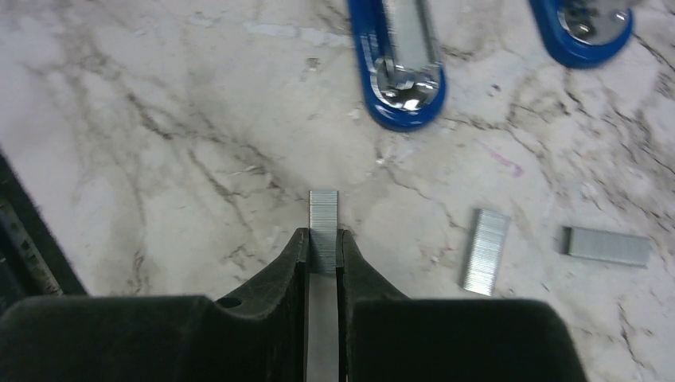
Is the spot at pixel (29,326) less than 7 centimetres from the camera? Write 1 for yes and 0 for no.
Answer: 1
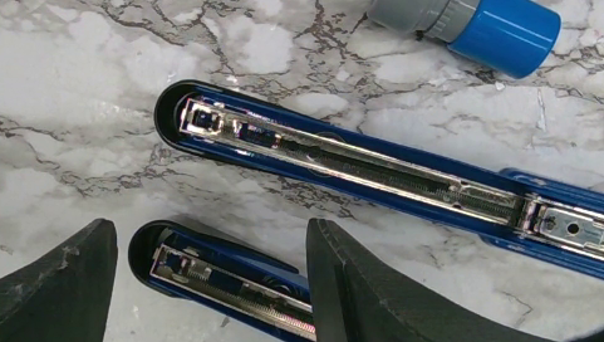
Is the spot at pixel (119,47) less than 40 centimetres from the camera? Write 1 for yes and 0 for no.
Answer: 1
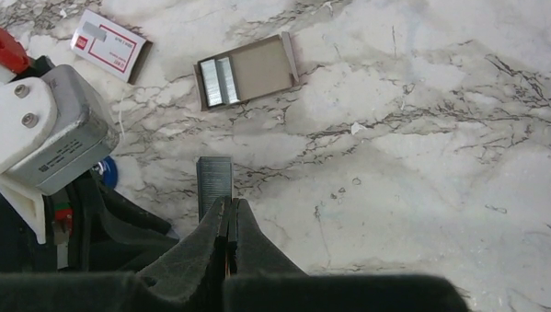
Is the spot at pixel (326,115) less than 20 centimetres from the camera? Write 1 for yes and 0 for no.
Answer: 0
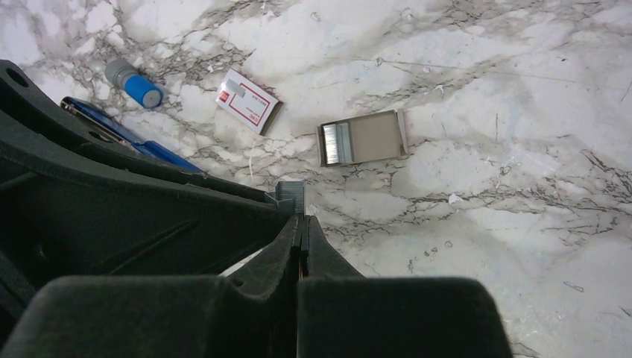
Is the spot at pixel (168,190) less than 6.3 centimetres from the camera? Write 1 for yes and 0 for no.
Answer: 0
